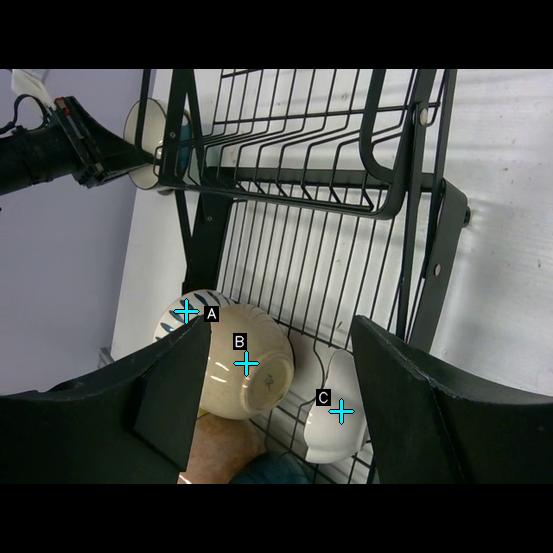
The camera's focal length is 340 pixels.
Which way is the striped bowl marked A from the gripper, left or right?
Left.

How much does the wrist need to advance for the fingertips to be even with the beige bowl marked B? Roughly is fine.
Approximately 5 centimetres.

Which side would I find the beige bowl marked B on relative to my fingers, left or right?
Left.

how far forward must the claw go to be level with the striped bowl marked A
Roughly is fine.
Approximately 12 centimetres.

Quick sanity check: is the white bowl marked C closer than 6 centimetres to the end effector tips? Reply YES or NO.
NO.

